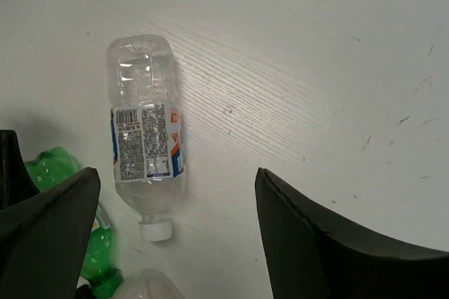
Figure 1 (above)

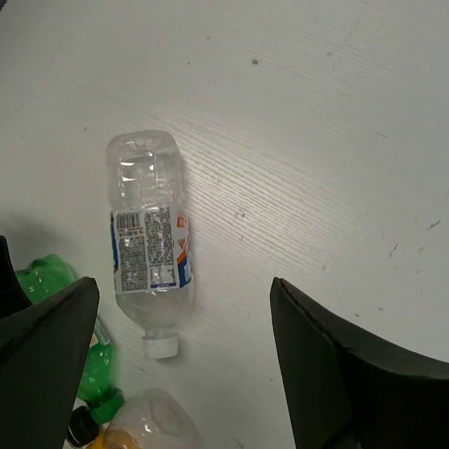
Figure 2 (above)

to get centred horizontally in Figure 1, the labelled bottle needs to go right.
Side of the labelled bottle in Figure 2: left.
